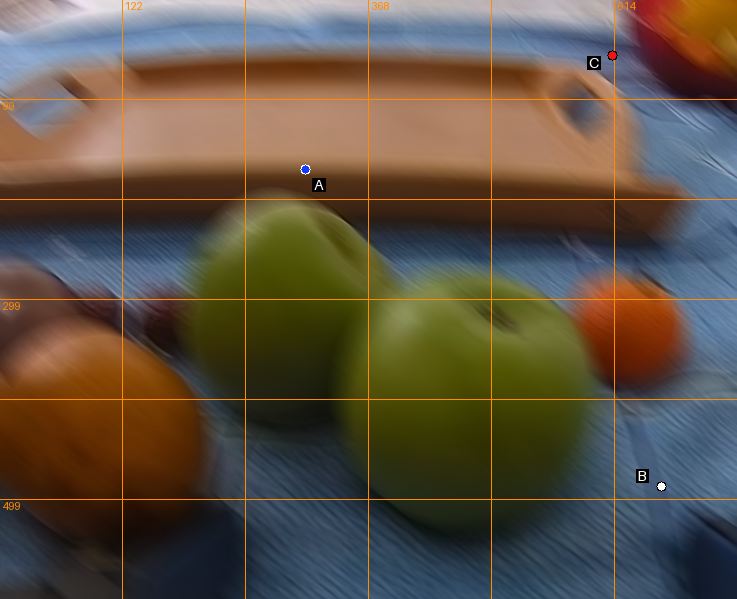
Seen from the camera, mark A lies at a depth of 0.28 metres.
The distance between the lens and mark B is 0.15 metres.
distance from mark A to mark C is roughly 0.47 metres
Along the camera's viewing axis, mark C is 0.61 metres out.
